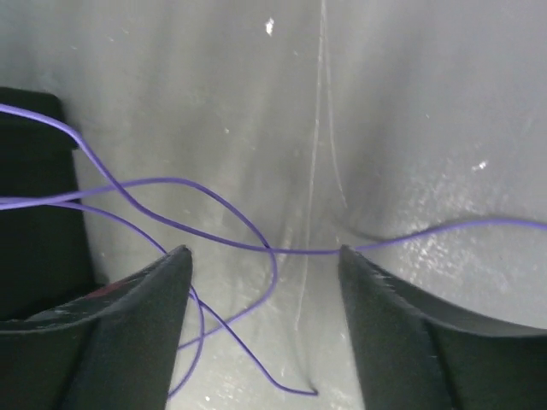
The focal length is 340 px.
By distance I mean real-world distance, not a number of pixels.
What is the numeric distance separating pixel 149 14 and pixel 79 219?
11.8 cm

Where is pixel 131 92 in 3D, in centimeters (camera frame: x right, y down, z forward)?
(-7.5, -6.1, 17.5)

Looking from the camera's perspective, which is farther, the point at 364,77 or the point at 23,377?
the point at 364,77

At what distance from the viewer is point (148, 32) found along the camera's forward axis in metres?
0.167

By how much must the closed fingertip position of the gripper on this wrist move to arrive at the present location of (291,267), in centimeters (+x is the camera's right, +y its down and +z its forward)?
(1.3, 1.1, 2.5)

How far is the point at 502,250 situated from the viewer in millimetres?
150

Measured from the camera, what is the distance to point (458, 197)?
0.150m

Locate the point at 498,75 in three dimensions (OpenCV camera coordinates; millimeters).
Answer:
(93, -55, 137)

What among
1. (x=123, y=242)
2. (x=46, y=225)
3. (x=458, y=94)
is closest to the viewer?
(x=458, y=94)

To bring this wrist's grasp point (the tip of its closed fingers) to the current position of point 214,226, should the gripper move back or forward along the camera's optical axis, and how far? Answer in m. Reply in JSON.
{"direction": "forward", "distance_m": 0.031}

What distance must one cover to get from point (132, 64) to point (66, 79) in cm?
4.2

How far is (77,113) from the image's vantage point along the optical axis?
18.5cm

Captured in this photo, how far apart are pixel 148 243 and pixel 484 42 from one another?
0.620ft

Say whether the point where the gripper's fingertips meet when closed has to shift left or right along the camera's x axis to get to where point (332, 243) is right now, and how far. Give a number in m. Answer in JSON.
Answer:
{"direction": "right", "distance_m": 0.033}

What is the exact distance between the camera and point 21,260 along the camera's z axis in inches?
5.81

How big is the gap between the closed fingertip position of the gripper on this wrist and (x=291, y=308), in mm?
47

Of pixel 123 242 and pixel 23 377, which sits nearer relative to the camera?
pixel 23 377

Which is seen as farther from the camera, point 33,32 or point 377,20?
point 33,32

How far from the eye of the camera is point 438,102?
14.4 centimetres

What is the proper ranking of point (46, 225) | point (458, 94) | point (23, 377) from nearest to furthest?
point (23, 377) → point (458, 94) → point (46, 225)

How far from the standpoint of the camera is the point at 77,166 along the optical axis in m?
0.191

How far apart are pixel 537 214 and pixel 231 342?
165mm

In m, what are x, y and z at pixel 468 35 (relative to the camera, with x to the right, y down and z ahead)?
(0.081, -0.071, 0.137)

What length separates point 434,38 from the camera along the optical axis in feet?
0.458

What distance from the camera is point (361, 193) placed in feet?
0.522

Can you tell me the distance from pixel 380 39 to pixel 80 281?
0.197 metres

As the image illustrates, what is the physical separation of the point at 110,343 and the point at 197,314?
12.7 centimetres
